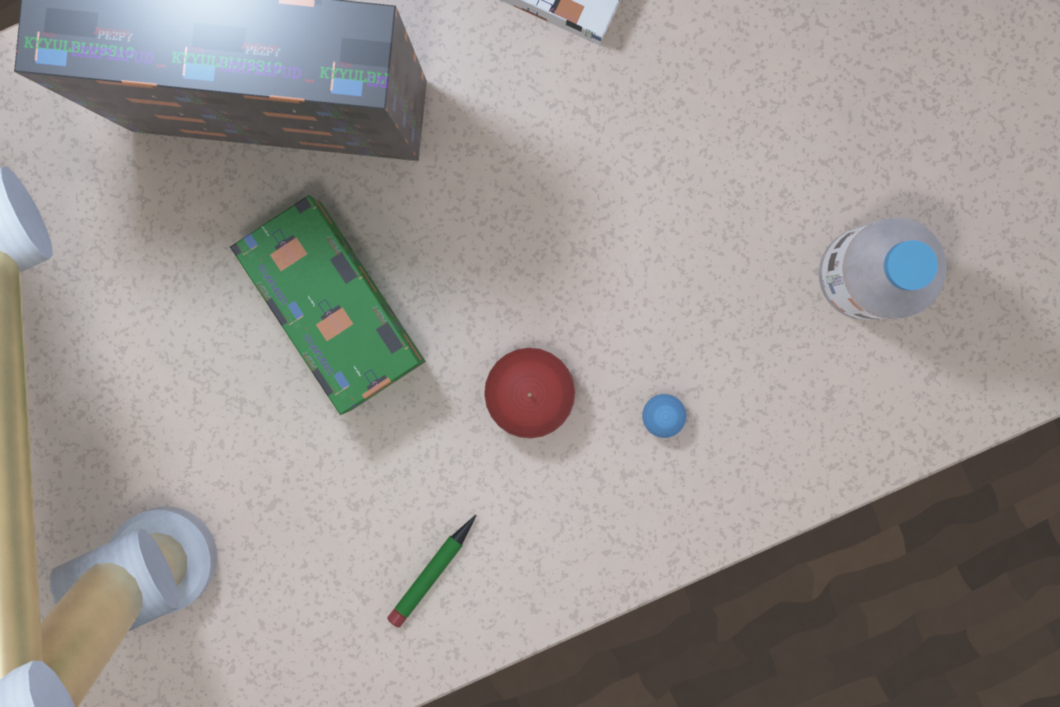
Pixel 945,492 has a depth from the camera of 196.3 cm.
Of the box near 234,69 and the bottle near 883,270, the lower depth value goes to the box.
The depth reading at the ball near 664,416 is 121.5 cm.
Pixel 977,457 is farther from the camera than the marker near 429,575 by 72.8 cm.
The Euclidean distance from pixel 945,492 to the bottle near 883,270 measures 91.2 cm.
